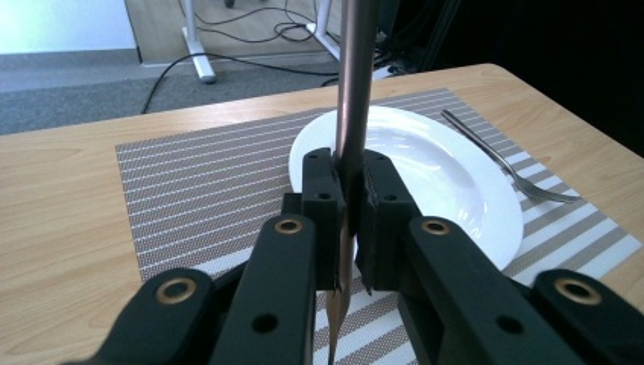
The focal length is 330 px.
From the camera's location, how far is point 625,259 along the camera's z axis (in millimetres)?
320

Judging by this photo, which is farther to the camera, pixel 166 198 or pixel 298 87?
pixel 298 87

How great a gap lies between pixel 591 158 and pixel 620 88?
2.668 feet

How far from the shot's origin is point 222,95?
1.50 metres

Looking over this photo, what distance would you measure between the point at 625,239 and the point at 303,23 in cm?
221.1

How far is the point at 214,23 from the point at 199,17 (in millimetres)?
111

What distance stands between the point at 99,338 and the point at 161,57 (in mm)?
1728

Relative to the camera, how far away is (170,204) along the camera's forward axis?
27.5cm

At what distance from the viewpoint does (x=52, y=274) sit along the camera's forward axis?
0.22 meters

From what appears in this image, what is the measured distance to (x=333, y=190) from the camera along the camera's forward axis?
8.5cm

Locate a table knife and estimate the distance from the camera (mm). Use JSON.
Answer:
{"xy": [354, 98], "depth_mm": 87}

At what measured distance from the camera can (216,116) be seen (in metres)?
0.36

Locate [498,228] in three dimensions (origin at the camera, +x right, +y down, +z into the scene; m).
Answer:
(0.149, 0.039, 0.277)

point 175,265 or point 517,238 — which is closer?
point 175,265

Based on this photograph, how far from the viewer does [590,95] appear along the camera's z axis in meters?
1.06

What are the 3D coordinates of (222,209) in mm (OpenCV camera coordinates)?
(-85, 22, 281)

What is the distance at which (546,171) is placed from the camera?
15.71 inches

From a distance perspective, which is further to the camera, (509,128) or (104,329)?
(509,128)
